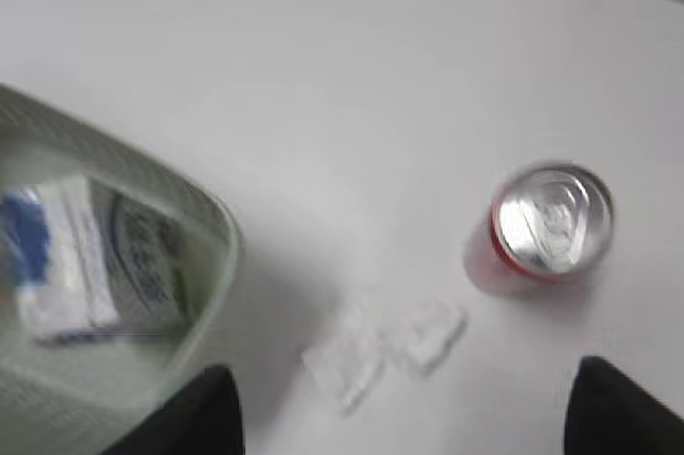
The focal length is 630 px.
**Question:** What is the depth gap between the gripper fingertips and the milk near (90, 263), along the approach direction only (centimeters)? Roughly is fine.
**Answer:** 18

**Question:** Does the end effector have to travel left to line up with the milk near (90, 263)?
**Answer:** Yes.

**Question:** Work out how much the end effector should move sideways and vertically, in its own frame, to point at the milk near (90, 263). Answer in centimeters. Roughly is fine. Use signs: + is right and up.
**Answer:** -15, -4

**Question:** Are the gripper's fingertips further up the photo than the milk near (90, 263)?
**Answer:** No.

